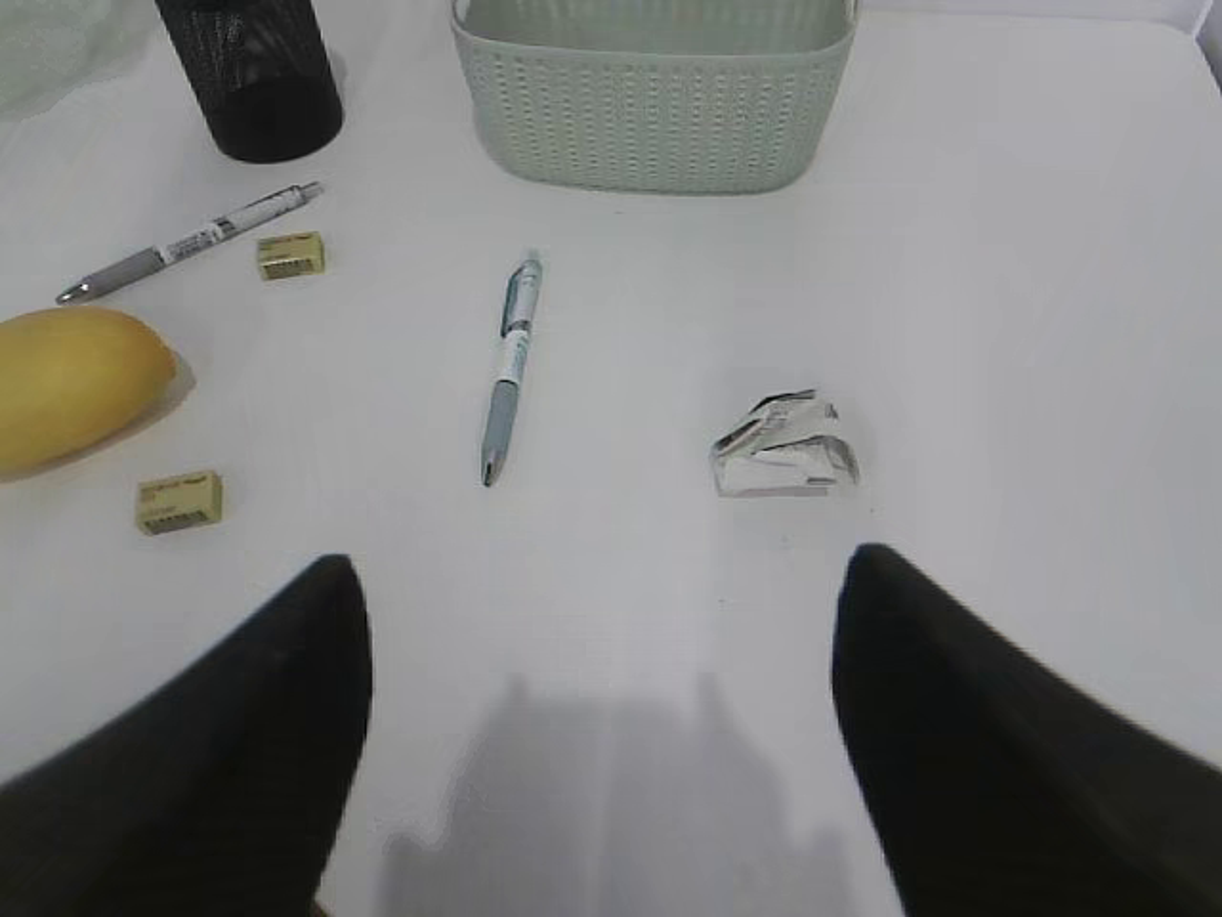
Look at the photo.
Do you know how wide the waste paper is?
5.6 centimeters.
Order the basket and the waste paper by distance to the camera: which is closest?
The waste paper.
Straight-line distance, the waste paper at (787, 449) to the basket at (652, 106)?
19.0 centimeters.
